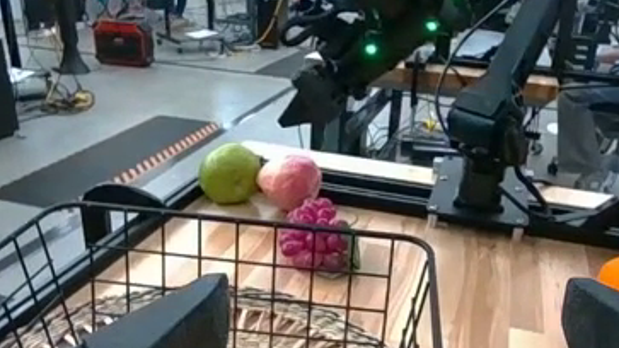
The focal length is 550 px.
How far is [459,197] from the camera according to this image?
69.5cm

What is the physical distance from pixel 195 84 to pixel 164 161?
1.601 m

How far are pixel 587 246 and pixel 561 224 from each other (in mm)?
41

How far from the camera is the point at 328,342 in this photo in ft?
1.493

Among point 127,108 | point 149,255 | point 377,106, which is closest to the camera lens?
point 149,255

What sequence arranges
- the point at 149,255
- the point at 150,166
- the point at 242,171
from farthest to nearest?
the point at 150,166
the point at 242,171
the point at 149,255

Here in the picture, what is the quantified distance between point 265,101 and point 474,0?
3.724 m

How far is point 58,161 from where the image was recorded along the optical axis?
3.078m

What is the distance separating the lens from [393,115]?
259.4cm

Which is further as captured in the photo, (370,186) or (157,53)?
(157,53)

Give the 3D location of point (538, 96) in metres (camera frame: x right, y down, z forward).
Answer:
(0.668, -0.226, 1.574)

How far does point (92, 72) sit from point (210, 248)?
4.586 m

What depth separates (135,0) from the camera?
17.811 feet

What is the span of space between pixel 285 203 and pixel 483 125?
255 mm

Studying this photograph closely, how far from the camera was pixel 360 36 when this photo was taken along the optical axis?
0.555 m

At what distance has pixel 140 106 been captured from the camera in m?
3.968

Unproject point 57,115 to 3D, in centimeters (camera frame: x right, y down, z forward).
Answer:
(-163.4, -37.6, 377.8)

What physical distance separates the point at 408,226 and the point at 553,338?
24.0 centimetres

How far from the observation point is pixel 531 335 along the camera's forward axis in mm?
488

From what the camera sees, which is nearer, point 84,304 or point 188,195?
point 84,304

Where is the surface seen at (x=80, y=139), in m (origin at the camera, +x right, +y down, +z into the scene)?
(-1.332, -0.199, 3.387)

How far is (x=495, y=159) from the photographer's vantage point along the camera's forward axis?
0.651m

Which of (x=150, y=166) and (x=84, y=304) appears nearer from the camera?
(x=84, y=304)
